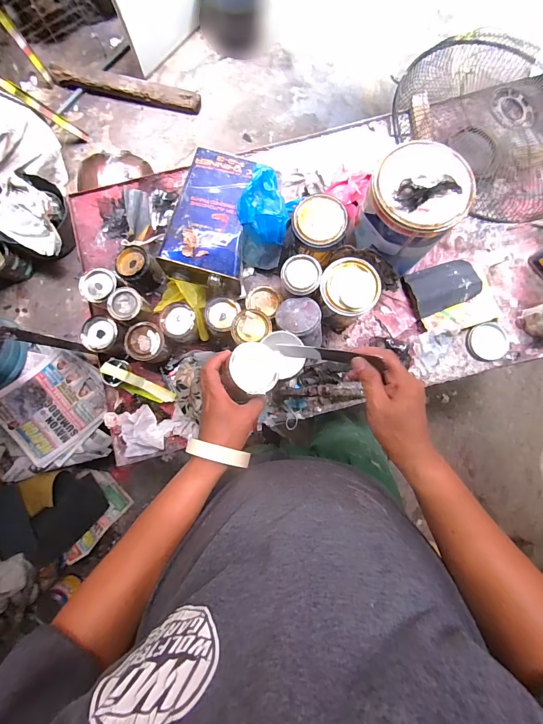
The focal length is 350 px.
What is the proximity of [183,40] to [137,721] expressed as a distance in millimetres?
2173

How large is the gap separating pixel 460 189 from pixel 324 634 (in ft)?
1.995

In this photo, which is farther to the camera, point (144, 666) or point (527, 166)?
point (527, 166)

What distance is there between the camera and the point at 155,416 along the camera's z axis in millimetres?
716

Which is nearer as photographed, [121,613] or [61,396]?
[121,613]

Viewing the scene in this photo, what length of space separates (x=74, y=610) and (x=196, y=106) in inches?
73.36

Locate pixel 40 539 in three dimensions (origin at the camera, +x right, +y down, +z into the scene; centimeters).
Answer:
(-80.3, 60.7, 120.9)

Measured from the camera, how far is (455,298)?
72.9cm

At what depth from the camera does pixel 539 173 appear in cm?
76.6

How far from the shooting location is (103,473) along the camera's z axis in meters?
1.392

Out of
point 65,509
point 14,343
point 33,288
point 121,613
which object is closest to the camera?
point 121,613

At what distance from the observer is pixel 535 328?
0.732 meters

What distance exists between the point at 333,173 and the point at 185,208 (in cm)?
35.6

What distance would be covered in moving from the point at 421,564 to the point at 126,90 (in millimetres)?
1969

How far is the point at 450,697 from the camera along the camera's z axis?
21.5 centimetres

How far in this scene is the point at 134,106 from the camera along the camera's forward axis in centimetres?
152.5

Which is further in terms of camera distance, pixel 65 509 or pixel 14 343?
pixel 65 509

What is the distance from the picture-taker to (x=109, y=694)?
225mm

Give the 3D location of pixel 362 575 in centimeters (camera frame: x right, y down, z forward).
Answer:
(7.4, 17.3, 29.9)

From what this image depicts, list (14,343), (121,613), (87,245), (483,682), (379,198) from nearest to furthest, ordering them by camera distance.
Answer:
1. (483,682)
2. (121,613)
3. (379,198)
4. (87,245)
5. (14,343)

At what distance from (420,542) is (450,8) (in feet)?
7.849

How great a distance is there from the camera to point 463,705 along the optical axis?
211mm

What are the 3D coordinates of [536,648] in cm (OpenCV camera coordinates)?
(23.4, 25.2, 33.4)
